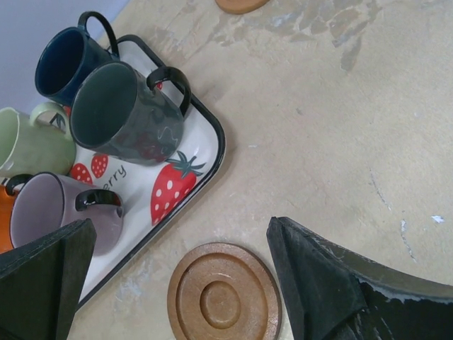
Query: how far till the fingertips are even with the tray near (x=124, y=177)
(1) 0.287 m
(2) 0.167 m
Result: 2
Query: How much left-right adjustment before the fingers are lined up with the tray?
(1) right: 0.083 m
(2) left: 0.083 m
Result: 2
